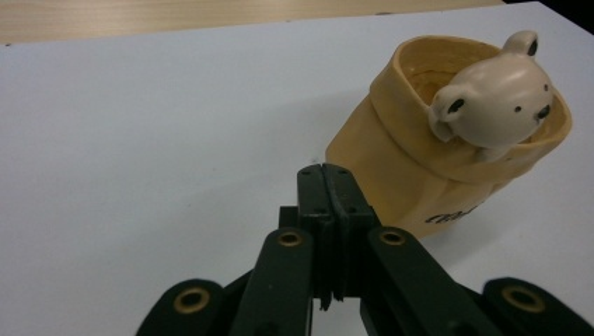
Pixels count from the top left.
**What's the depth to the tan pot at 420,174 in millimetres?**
121 millimeters.

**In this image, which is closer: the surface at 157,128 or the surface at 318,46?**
The surface at 157,128.

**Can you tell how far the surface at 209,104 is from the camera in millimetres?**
198 millimeters.

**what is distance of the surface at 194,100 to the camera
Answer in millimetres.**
198 millimeters.

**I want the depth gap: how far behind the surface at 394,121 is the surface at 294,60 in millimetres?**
127 millimeters.

